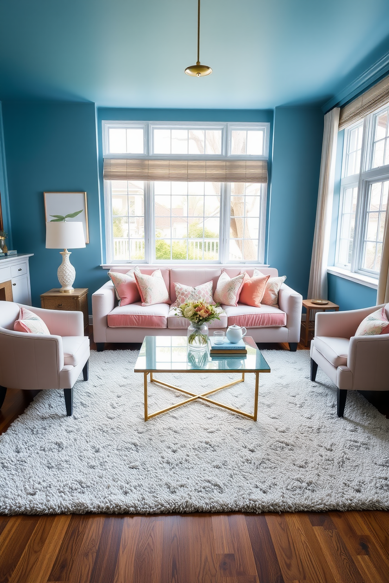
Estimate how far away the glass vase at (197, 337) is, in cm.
293.9
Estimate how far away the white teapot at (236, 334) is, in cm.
289.5
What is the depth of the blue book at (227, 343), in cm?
281.4
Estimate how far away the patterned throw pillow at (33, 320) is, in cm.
280.3
